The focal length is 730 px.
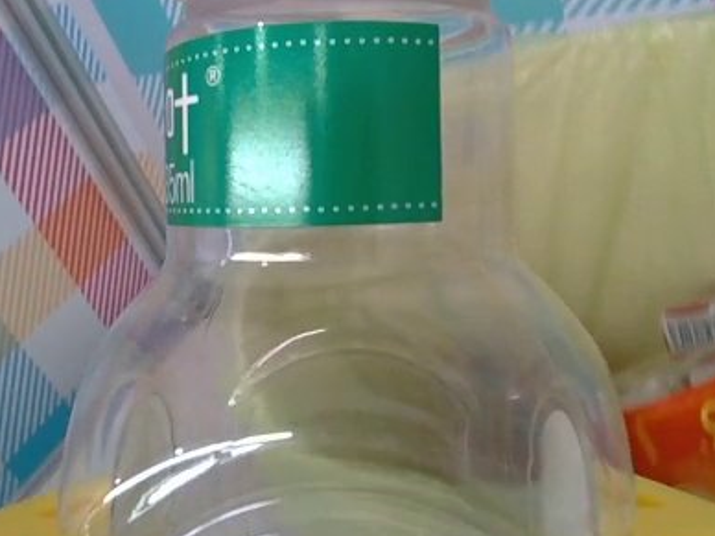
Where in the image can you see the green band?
(308, 120)

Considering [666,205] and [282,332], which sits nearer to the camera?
[282,332]

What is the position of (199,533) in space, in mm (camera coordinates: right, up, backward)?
(-14, -24, -66)

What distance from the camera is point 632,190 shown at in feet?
1.22

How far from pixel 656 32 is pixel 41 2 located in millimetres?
601

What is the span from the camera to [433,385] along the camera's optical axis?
0.07 m

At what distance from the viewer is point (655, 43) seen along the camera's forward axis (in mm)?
323

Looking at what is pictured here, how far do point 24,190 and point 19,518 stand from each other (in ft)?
2.38

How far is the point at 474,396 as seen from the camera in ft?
0.24

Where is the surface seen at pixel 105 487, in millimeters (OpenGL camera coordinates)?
(-25, -22, -73)

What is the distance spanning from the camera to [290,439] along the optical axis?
0.07m

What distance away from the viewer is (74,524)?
7.1cm

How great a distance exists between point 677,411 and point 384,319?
0.25m

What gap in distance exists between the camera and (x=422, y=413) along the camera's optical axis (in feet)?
0.23

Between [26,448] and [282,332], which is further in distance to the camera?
[26,448]

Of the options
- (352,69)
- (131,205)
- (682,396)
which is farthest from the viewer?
(131,205)

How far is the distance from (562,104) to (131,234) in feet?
2.02

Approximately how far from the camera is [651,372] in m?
0.32
